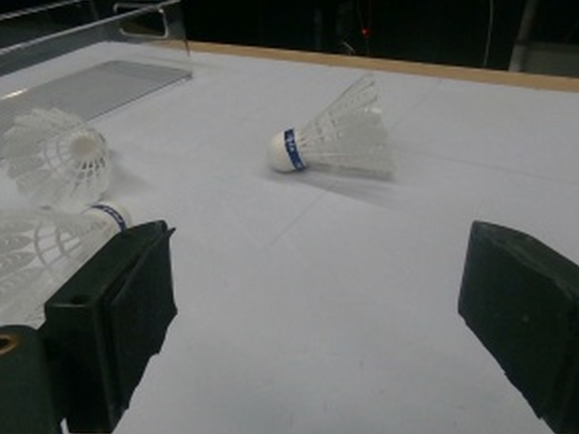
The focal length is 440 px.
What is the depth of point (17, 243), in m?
0.199
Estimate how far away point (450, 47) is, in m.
1.561
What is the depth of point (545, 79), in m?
0.400
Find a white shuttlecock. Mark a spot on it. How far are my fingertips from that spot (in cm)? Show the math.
Where the fingertips would meet: pixel (316, 264), depth ≈ 11.2 cm
White shuttlecock: pixel (339, 142), depth ≈ 26.0 cm
Forward = object depth − fingertip depth = 26.0 − 11.2 = 14.8 cm
Right of the fingertips ≈ 2.6 cm
Down from the fingertips ≈ -6.3 cm
Total distance = √(forward² + right² + down²) = √(14.8² + 2.6² + (-6.3)²) = 16.3 cm
